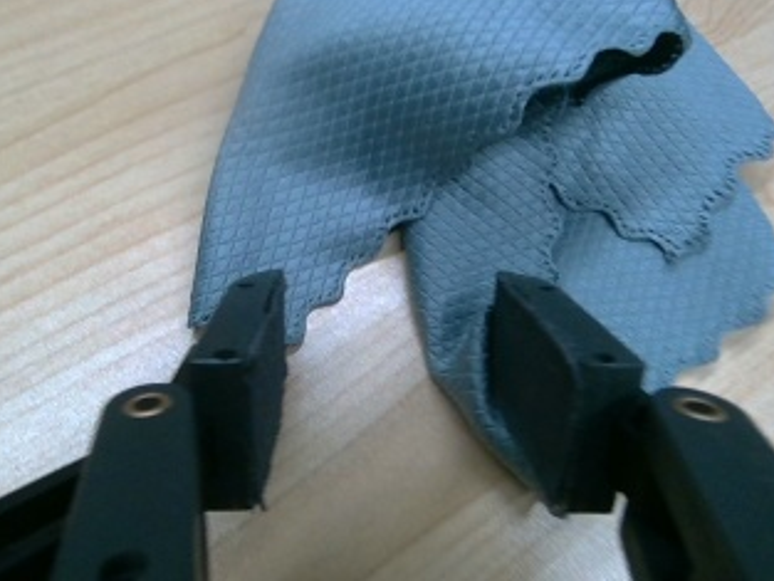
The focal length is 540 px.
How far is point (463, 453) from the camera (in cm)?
10.4
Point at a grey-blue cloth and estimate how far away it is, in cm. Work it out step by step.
Location: (414, 124)
Opposite edges: (204, 233), (772, 233)
Size in the image = 772 - 204 = 568 px
Actual size ≈ 11.6 cm
Distance = focal length × actual size / size in the image = 540 × 11.6 / 568 = 11.0 cm
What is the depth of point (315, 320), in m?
0.113
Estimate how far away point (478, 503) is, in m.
0.099
